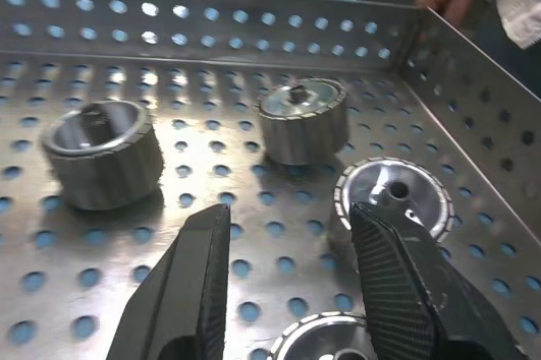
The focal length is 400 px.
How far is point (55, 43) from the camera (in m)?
0.200
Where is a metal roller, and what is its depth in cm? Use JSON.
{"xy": [102, 152], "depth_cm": 12.4}
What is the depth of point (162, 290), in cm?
7.3
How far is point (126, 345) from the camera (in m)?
0.063
